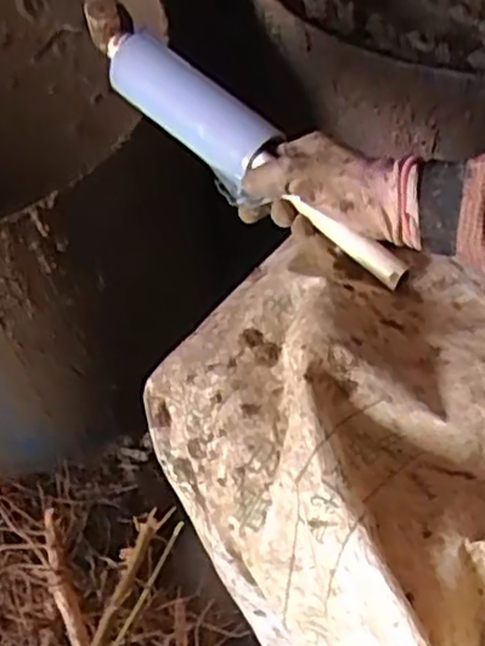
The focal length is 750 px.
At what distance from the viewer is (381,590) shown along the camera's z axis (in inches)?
15.40

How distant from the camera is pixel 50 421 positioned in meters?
0.823

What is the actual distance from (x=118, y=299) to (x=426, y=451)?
15.10 inches

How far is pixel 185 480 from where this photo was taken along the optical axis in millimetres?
526

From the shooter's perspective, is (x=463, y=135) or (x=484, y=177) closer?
(x=484, y=177)

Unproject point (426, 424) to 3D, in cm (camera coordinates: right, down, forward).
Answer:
(11.5, 6.4, 45.6)

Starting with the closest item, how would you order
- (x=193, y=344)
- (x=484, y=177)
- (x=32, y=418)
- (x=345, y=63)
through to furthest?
(x=484, y=177), (x=193, y=344), (x=345, y=63), (x=32, y=418)

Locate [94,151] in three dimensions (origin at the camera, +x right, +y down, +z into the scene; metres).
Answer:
(-0.165, -0.192, 0.896)

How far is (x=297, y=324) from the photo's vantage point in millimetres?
509

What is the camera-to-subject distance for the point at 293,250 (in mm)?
576

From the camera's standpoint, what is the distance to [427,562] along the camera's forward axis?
1.361ft

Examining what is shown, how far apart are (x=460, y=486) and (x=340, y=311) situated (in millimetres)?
140

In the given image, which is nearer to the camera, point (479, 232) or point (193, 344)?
point (479, 232)

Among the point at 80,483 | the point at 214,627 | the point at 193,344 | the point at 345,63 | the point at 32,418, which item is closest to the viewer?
the point at 193,344

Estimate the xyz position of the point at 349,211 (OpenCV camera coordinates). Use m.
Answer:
(0.076, -0.076, 0.531)

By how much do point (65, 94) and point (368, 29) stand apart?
0.347m

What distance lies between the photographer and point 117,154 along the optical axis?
2.158ft

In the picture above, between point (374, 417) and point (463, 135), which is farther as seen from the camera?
point (463, 135)

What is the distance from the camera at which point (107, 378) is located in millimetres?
819

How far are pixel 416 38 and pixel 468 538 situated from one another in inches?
19.96

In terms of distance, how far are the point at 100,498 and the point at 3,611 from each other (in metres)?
0.266

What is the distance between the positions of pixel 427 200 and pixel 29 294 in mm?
363

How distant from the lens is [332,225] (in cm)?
54.7
